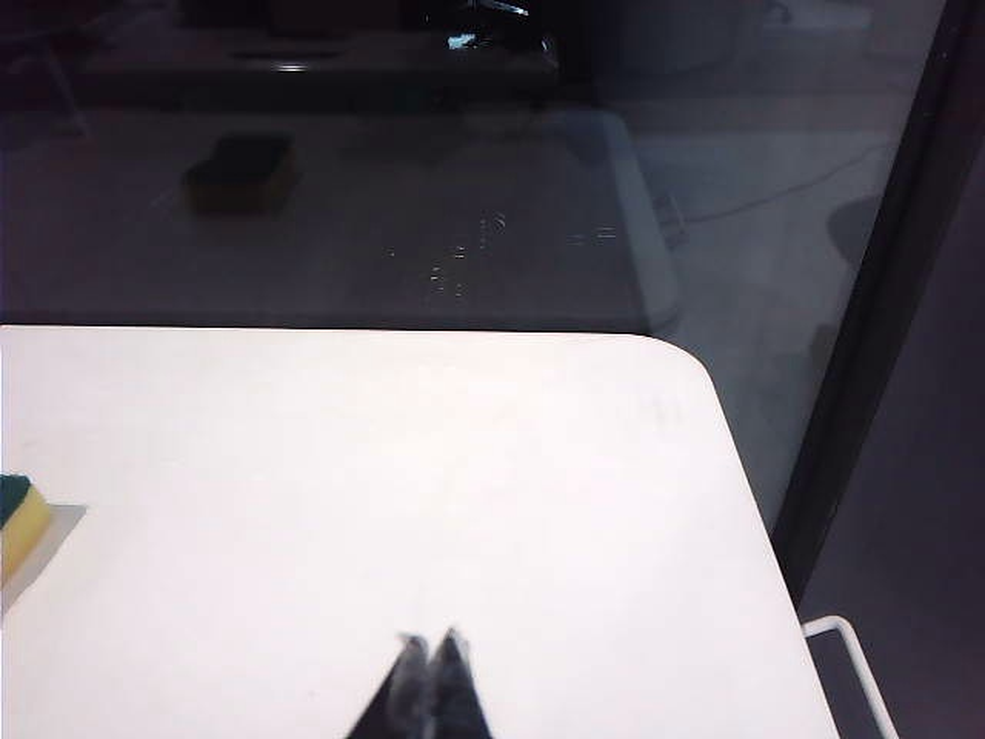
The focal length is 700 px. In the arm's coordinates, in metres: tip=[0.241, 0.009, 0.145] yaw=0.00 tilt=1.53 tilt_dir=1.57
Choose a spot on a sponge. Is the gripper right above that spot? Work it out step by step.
Sponge: pixel (25, 514)
Where the gripper would land: below the picture
Gap right in the picture ≈ -0.200 m
Gap up in the picture ≈ 0.152 m
Picture right, in the arm's axes = (cos(yaw), sin(yaw)) = (cos(0.00), sin(0.00)) = (1.000, 0.000)
Picture up, in the arm's axes = (-sin(yaw), cos(yaw)) = (0.000, 1.000)
Move = gap right × picture right + gap up × picture up = -0.200 × (1.000, 0.000) + 0.152 × (0.000, 1.000) = (-0.200, 0.152) m
Target = tip + move = (0.241, 0.009) + (-0.200, 0.152) = (0.041, 0.161) m
Distance to move = √((-0.200)² + 0.152²) = 0.251 m
Lined up (within 0.02 m)? 0.251 ≥ 0.02, so no
